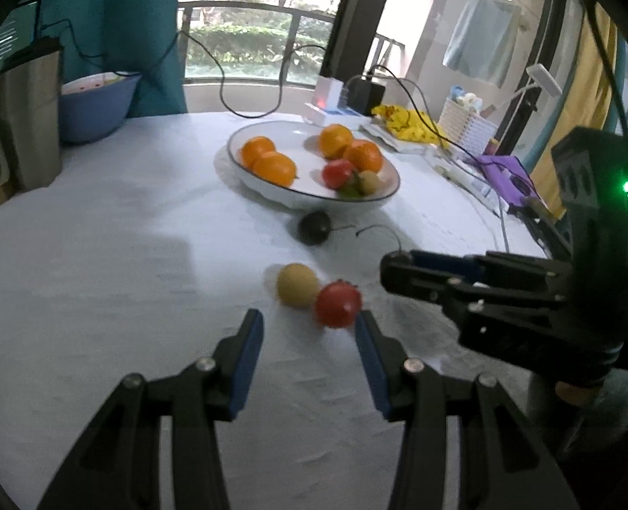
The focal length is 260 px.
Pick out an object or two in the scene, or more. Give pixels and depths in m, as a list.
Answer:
- yellow fruit [296, 284]: 0.144 m
- red fruit [338, 305]: 0.139 m

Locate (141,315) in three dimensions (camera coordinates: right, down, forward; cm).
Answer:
(-10.0, 3.5, 12.0)

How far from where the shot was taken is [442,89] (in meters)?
1.561

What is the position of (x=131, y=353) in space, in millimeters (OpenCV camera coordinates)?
(-98, 54, 104)

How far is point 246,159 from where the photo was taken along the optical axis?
0.219 meters

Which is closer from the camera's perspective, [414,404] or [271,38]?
[414,404]

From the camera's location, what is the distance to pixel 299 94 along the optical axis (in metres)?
1.652

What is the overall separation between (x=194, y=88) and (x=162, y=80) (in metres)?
1.486

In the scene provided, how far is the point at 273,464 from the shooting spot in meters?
0.090

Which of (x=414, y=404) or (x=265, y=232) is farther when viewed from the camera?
(x=265, y=232)

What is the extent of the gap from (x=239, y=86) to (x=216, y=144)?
1620 millimetres

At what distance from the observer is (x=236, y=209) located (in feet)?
0.660

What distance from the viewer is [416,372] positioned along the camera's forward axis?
74mm

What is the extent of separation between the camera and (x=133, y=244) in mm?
149

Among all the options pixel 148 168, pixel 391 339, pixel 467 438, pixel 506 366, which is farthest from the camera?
pixel 148 168

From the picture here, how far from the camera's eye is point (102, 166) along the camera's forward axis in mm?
197

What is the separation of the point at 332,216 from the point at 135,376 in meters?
0.191

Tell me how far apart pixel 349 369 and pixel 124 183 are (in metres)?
0.247
